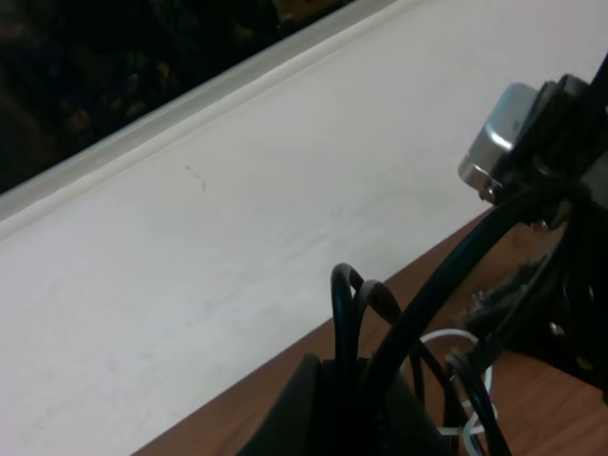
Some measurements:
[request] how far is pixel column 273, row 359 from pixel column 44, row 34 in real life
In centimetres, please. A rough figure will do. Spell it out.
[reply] seventy-one centimetres
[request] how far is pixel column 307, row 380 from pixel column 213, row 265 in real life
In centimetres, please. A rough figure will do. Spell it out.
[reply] forty-eight centimetres
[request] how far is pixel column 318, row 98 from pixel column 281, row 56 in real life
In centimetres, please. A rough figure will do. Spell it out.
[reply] six centimetres
